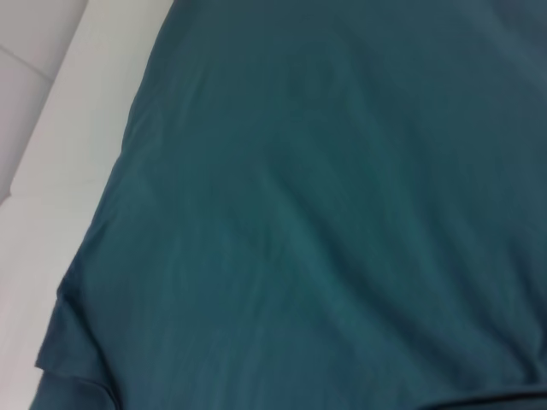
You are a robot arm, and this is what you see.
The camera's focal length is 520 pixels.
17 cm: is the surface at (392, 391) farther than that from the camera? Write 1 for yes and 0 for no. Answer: 1
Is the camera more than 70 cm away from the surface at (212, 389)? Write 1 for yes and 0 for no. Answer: 0
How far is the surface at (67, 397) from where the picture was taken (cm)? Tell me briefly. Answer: 47.7 cm or so.
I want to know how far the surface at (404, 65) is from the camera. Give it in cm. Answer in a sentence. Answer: That's 42.7 cm.
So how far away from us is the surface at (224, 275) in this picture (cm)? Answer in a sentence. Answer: That's 44.3 cm.
